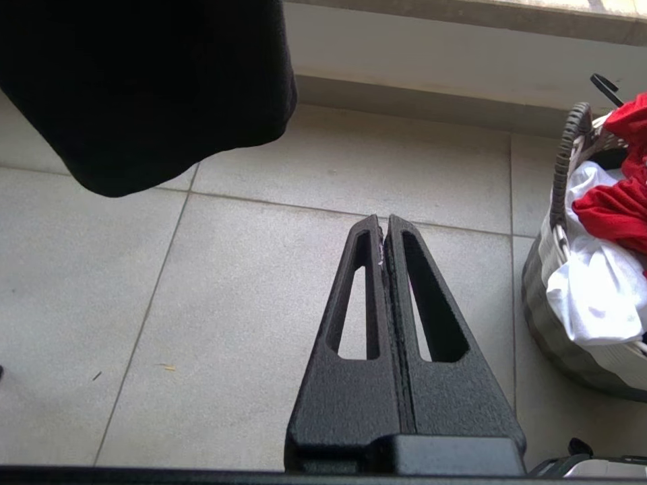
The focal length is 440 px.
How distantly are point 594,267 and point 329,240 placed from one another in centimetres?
45.4

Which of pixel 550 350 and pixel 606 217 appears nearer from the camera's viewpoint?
pixel 606 217

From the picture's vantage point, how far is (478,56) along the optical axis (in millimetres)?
726

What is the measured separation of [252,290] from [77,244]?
12.73 inches

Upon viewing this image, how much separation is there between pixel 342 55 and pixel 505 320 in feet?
1.779

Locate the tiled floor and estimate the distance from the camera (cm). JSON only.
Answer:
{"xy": [248, 269], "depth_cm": 76.2}

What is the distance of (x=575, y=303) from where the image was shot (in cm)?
38.2

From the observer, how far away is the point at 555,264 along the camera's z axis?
1.458 ft

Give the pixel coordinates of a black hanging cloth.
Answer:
(134, 87)

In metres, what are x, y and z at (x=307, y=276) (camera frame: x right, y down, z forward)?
(-0.027, 0.058, 0.753)

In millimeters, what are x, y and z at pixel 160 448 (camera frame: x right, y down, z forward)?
(-239, 302, 644)

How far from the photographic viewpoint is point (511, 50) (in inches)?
27.78

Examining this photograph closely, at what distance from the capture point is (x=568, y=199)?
45.2 centimetres

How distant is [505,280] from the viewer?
2.445 ft

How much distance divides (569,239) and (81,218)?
30.81 inches

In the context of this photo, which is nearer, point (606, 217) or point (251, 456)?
point (606, 217)

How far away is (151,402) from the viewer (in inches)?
26.40

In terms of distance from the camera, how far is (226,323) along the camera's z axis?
721 mm

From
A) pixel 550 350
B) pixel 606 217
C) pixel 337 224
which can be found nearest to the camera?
pixel 606 217
